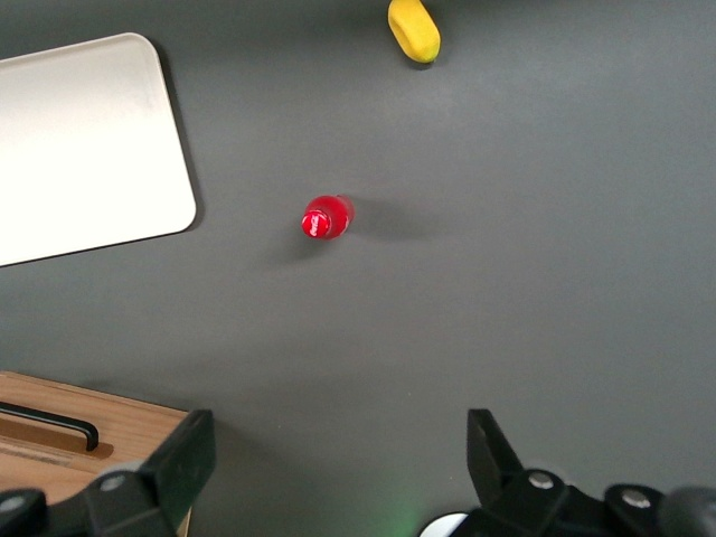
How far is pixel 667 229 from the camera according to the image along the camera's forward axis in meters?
0.61

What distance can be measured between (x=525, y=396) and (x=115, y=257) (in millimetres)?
651

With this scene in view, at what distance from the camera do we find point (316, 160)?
0.60m

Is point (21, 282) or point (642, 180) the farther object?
point (21, 282)

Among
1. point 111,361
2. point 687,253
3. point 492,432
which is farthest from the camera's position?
point 111,361

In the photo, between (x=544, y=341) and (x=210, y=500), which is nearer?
(x=544, y=341)

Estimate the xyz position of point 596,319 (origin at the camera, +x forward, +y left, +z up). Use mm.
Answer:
(634, -346, -74)

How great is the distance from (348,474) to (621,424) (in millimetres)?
434

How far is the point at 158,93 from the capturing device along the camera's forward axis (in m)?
0.59

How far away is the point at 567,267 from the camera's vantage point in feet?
2.04

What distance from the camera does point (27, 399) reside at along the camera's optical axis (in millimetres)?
620

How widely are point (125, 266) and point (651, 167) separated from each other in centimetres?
76.8

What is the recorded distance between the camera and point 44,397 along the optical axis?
2.082ft

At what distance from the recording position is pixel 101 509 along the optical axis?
0.09m

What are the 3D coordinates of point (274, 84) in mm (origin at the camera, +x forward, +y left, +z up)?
(587, 121, 253)

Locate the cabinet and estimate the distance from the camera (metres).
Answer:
(123,431), 0.603 metres

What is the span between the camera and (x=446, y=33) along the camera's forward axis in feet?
1.87

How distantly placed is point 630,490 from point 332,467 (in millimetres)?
660
